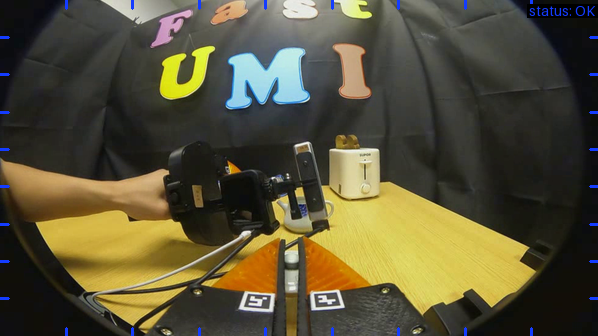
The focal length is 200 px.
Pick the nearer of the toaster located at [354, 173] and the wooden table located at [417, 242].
the wooden table

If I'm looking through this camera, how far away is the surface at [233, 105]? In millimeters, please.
728 millimeters

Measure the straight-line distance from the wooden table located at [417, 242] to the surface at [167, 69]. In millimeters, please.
1181 millimeters

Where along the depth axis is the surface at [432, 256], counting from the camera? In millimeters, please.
213 millimeters

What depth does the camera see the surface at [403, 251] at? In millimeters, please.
248 millimeters

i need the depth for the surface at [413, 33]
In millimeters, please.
616 millimeters

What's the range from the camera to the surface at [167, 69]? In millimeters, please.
687 millimeters

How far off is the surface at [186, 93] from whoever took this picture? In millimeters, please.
707 millimeters

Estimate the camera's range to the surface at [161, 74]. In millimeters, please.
687 millimeters

